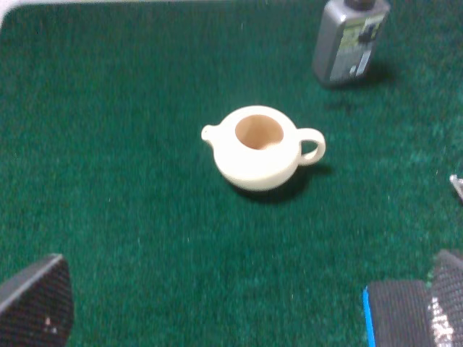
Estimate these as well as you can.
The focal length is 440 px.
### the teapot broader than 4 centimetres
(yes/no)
yes

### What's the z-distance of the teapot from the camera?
44.2 centimetres

